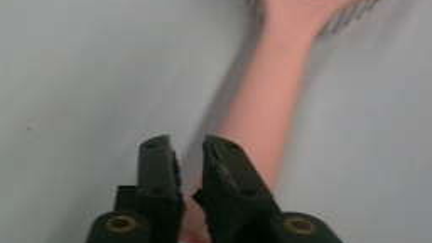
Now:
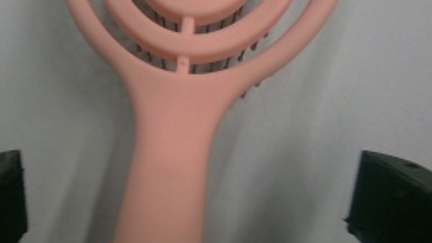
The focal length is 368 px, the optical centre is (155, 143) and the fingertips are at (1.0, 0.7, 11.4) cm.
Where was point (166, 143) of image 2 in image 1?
[284, 31]
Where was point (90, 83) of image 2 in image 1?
[228, 12]
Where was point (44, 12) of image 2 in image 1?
out of view
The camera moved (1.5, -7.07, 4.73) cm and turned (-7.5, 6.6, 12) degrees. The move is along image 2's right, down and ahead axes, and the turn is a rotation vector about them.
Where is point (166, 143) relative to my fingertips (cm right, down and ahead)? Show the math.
Same point in image 1: (284, 31)
Lens distortion: small
Corrected for the turn = (284, 31) rotated by (7.5, -6.6, -12) degrees = (212, -41)
Parallax in y = -41 - 143 = -184 px
Pixels from centre = -41 - 143 = -184 px
Depth = (focal length × move down - pixels from centre × move ahead) / parallax = (368 × (-7.07) - (-184) × 4.73) / (-184) = (-2601.76 - (-870.32)) / (-184) = -1731.44 / (-184) = 9.4 cm
Right of the camera = (x - centre x) × depth / focal length = (166 - 155) × 9.4 / 368 = 0.3 cm
Down from the camera = (y - centre y) × depth / focal length = (143 - 143) × 9.4 / 368 = 0.0 cm
From the fingertips = (right, down, depth) - fingertips = (0.3, 0.0, 9.4) - (1.0, 0.7, 11.4) = (-0.7, -0.7, -2.0) cm
Between the fingers? maybe
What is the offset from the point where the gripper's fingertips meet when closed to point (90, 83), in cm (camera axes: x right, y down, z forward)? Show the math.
Same point in image 1: (228, 12)
Lens distortion: small
Corrected for the turn = (228, 12) rotated by (7.5, -6.6, -12) degrees = (153, -52)
Parallax in y = -52 - 83 = -135 px
Pixels from centre = -52 - 143 = -195 px
Depth = (focal length × move down - pixels from centre × move ahead) / parallax = (368 × (-7.07) - (-195) × 4.73) / (-135) = (-2601.76 - (-922.35)) / (-135) = -1679.41 / (-135) = 12.4 cm
Right of the camera = (x - centre x) × depth / focal length = (90 - 155) × 12.4 / 368 = -2.2 cm
Down from the camera = (y - centre y) × depth / focal length = (83 - 143) × 12.4 / 368 = -2.0 cm
From the fingertips = (right, down, depth) - fingertips = (-2.2, -2.0, 12.4) - (1.0, 0.7, 11.4) = (-3.2, -2.7, 1.0) cm
Between the fingers? no
